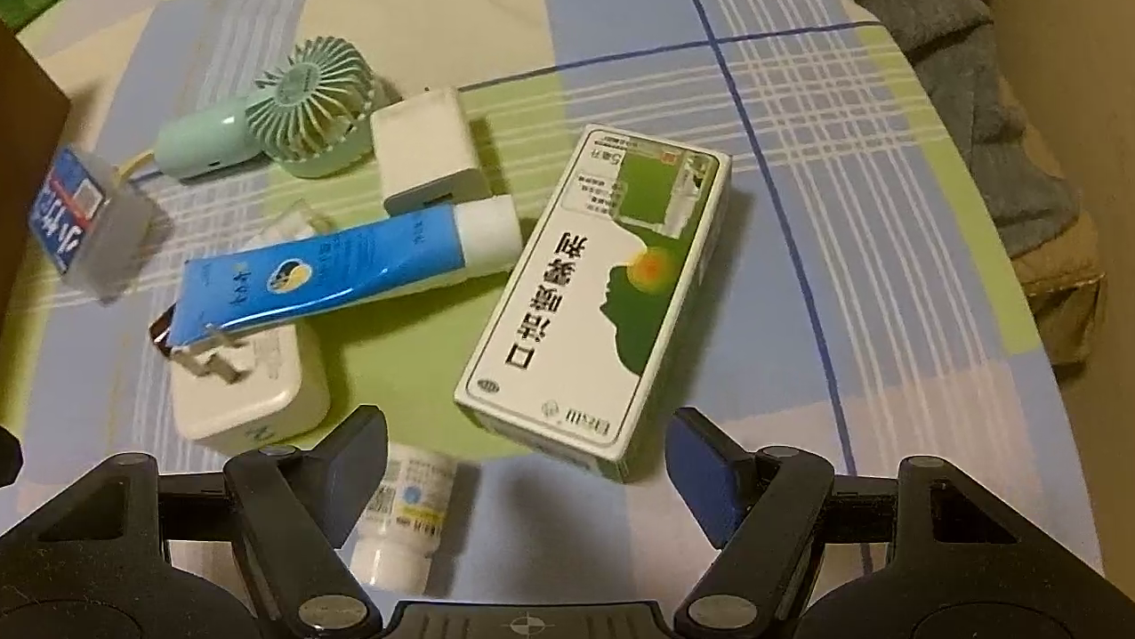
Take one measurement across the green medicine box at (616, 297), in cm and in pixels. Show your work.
Physical size ~ 5.7 cm
Endpoints: (517, 260), (678, 320)
Apparent size = sqrt((678 - 517)**2 + (320 - 260)**2) = 172 px
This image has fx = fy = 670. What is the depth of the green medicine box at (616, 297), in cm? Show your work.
Distance from the camera = focal length * physical size / apparent size = 670 * 5.7 / 172 = 22.2 cm
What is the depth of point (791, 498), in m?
0.08
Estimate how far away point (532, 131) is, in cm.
29.3
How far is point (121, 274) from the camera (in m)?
0.30
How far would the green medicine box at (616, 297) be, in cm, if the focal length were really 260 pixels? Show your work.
Distance from the camera = focal length * physical size / apparent size = 260 * 5.7 / 172 = 8.6 cm
